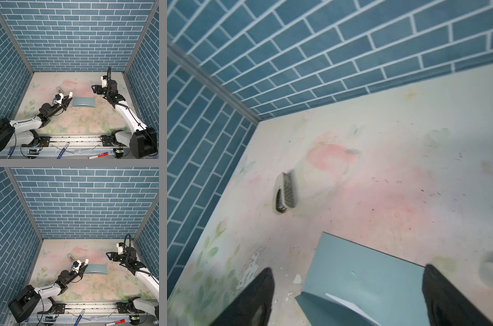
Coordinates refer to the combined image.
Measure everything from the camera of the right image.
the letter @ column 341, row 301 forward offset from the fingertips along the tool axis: 121 mm
